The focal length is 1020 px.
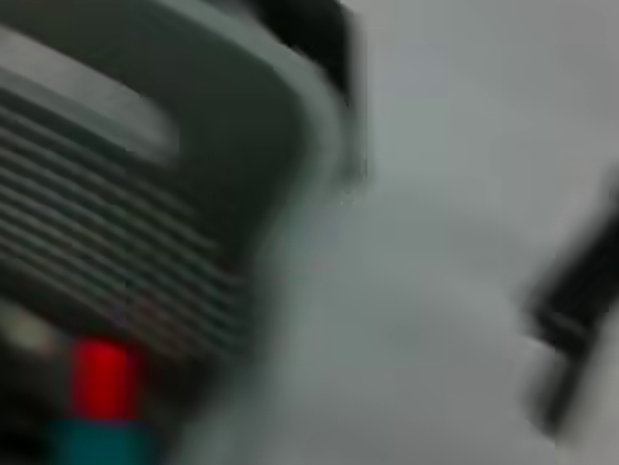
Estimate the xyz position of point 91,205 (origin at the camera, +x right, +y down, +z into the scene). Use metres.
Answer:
(-0.077, -0.010, 0.358)

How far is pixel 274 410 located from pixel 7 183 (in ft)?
0.476

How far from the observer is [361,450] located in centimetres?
42.3

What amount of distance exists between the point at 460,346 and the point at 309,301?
0.070m

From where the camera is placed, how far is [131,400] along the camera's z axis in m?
0.411

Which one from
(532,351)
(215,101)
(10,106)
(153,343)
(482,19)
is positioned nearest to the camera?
(215,101)

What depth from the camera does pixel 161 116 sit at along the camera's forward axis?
1.021 feet

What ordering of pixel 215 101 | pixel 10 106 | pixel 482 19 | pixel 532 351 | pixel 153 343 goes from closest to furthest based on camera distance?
pixel 215 101 < pixel 10 106 < pixel 153 343 < pixel 532 351 < pixel 482 19

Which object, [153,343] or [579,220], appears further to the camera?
[579,220]

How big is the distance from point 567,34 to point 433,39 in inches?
3.30

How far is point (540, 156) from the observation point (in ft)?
1.814

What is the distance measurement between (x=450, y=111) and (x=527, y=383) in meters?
0.170

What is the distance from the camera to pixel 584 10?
2.109 feet

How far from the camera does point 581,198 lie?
0.538 meters

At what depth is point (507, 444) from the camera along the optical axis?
43.7 cm

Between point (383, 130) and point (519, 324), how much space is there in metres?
0.131

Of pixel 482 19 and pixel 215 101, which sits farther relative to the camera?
pixel 482 19

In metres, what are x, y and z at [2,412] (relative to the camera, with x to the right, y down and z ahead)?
(-0.121, 0.071, 0.396)

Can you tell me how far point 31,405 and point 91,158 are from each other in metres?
0.117

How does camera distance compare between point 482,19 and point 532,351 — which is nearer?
point 532,351

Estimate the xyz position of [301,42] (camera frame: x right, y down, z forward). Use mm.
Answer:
(-4, -81, 440)

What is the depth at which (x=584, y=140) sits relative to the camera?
0.568 m

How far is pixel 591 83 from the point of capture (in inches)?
23.59
